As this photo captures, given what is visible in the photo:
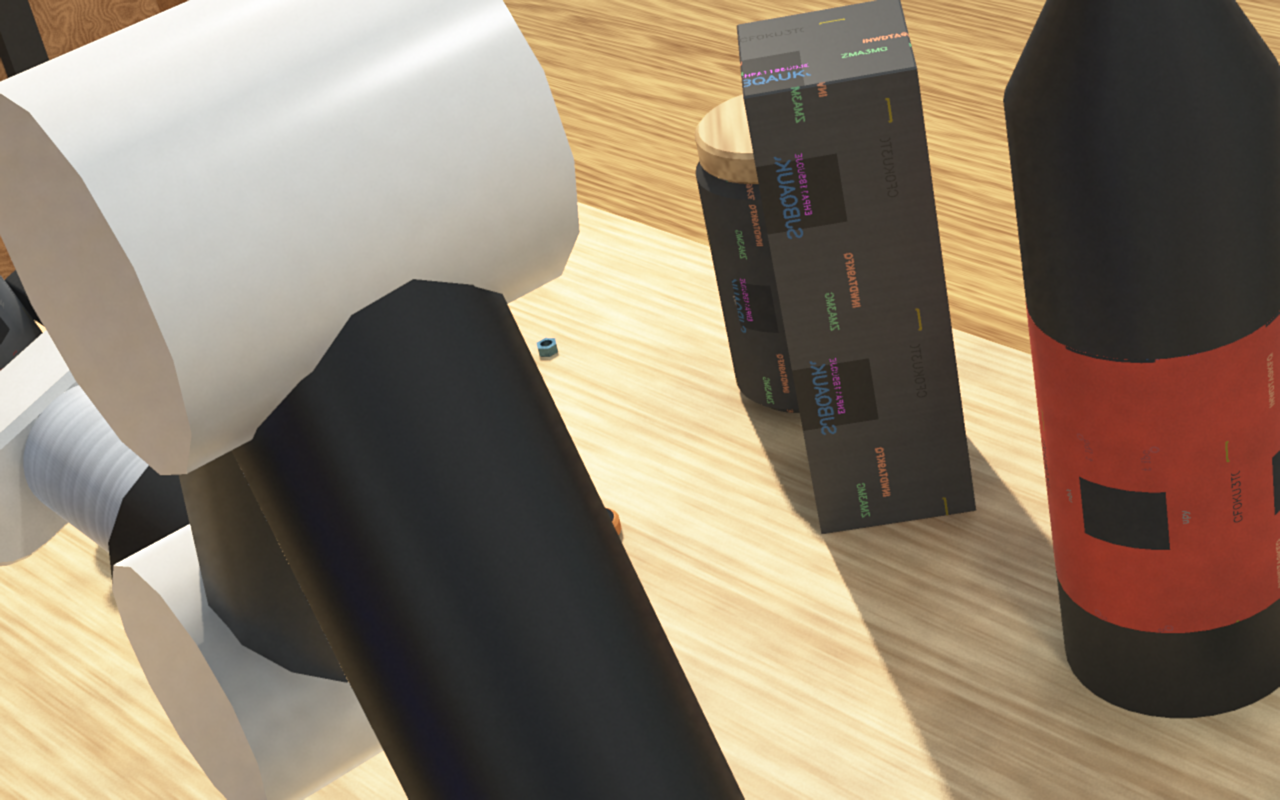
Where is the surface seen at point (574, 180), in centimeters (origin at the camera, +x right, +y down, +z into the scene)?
(-1.4, -4.7, 49.7)

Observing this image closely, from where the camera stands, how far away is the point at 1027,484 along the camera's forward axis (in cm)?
96.7

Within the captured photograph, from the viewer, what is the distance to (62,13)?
2.778 meters

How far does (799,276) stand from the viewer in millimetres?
896

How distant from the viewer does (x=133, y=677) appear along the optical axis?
97.1 cm

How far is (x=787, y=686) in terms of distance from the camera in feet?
2.911

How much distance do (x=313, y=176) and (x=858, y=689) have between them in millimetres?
468

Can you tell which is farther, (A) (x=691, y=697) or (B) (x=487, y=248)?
(A) (x=691, y=697)

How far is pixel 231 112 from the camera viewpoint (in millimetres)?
459

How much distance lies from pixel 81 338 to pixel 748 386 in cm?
56.9

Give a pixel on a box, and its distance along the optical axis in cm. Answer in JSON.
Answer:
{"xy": [858, 262], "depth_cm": 89.3}

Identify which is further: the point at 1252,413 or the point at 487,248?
the point at 1252,413

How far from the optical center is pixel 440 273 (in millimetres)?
486

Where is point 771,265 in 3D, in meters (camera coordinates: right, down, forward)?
(0.057, -0.058, 0.996)

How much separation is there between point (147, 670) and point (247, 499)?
0.609 ft

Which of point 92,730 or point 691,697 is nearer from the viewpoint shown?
point 691,697

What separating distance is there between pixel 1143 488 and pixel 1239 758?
108 mm

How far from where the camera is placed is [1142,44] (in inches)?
27.74
